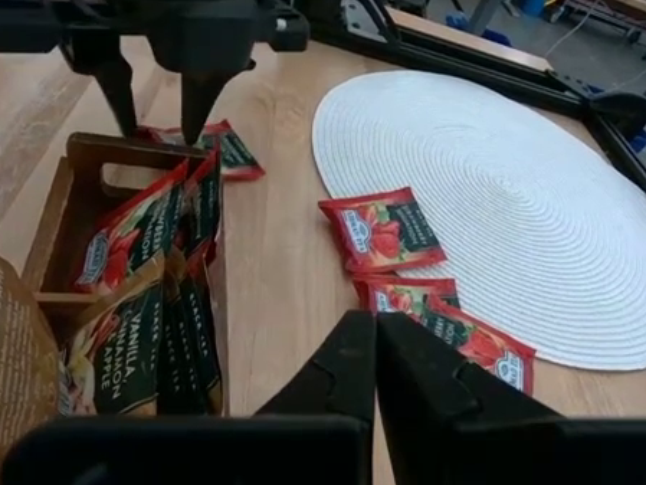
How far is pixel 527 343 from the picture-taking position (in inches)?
11.66

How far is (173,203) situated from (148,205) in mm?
13

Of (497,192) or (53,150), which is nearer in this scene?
(53,150)

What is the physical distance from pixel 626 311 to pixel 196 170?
328 mm

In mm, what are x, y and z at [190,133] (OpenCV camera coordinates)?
(-92, -76, 321)

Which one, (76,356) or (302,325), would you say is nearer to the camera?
(76,356)

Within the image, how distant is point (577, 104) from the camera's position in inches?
22.68

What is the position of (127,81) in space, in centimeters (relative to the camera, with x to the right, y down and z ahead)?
(-11.2, -9.2, 26.4)

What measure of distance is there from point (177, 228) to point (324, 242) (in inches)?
4.82

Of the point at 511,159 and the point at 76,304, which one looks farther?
the point at 511,159

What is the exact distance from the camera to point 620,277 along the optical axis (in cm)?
37.3

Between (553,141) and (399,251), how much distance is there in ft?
1.020

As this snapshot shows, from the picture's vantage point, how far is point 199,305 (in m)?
0.166

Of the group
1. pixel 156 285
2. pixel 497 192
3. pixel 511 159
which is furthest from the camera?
pixel 511 159

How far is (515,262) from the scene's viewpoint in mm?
348

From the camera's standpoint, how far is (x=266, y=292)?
26.6cm

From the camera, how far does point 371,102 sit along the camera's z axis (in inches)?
17.63

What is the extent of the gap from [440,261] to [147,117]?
0.234m

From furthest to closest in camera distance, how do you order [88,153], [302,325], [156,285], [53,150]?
[53,150] > [302,325] > [88,153] > [156,285]

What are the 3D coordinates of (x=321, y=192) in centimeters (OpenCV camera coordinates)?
(-0.1, -3.7, 34.0)

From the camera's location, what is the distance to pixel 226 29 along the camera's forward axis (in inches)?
8.64

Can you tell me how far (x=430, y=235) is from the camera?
1.065 feet

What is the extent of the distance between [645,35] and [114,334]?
5.601 m
